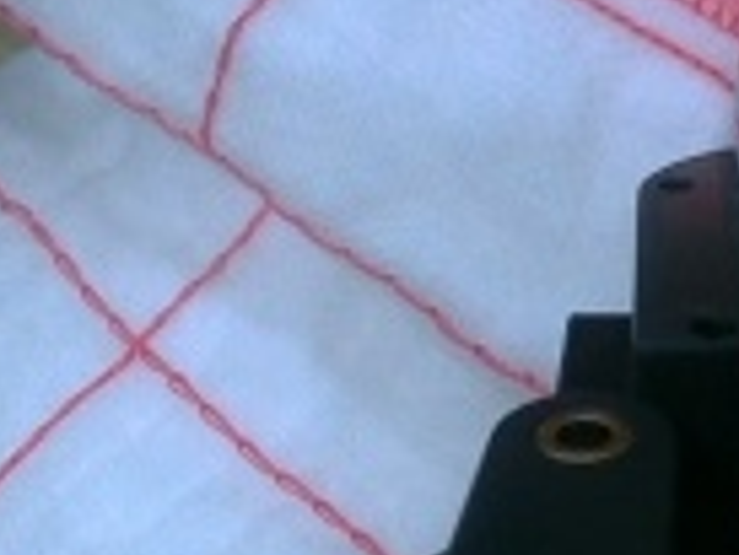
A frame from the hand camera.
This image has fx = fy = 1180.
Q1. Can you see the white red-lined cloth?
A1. Yes.

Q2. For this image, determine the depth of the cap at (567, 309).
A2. This photo doesn't show any cap.

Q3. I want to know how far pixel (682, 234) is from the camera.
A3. Depth: 83mm.

